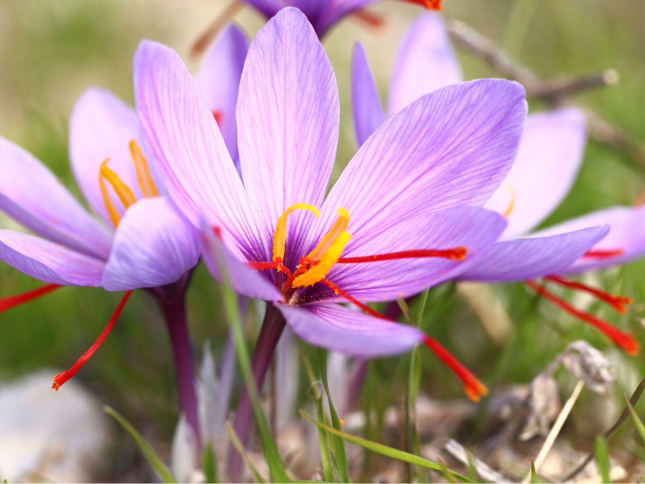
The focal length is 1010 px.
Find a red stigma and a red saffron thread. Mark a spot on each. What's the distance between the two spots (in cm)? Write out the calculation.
Red stigma: at (409, 255), depth: about 15.2 cm
Red saffron thread: at (590, 319), depth: about 17.6 cm
Offset in the image plane: about 3.5 cm
Depth offset = 17.6 - 15.2 = 2.4 cm
Straight-line distance = sqrt(offset in the image plane^2 + depth offset^2) = sqrt(3.5^2 + 2.4^2) = 4.2 cm
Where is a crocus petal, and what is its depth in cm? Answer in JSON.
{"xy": [287, 120], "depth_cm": 16.2}
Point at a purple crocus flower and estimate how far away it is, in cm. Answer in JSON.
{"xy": [522, 181], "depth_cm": 20.5}
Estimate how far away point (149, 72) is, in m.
0.150
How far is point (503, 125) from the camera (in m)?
0.154
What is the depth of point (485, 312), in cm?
25.3
